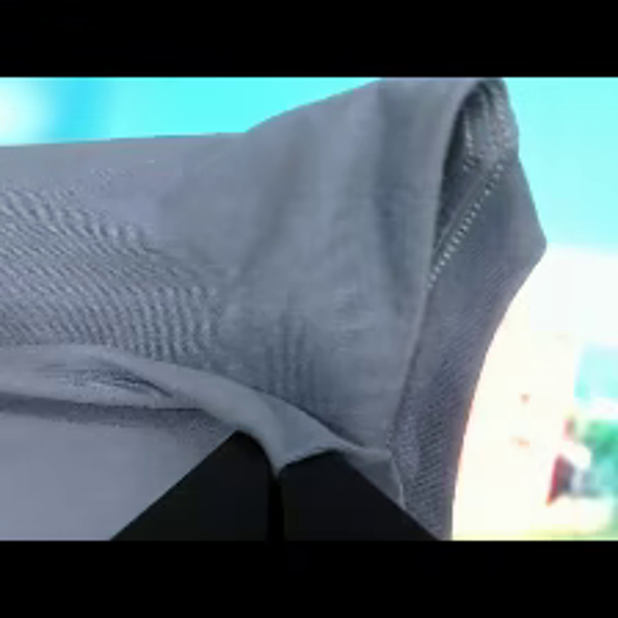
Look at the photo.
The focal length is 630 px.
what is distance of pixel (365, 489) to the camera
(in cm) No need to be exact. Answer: 14 cm
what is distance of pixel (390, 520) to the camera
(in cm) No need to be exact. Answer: 13 cm
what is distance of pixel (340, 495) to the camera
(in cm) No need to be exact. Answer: 14 cm
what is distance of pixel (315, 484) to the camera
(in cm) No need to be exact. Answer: 14 cm
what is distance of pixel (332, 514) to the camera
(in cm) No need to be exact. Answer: 13 cm
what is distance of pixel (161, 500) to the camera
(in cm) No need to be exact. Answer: 13 cm
